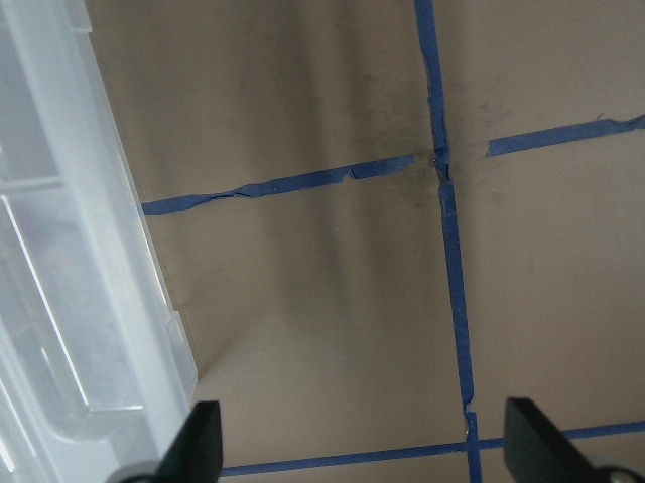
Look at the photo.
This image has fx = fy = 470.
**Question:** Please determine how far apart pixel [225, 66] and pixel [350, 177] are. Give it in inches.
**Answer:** 4.0 in

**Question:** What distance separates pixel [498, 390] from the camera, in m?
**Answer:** 0.356 m

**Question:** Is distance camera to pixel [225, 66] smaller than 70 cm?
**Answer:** Yes

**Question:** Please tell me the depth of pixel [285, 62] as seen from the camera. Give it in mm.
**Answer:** 279 mm

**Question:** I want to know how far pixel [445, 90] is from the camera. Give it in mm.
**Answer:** 280 mm

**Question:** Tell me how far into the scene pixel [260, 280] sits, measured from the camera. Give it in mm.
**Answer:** 332 mm

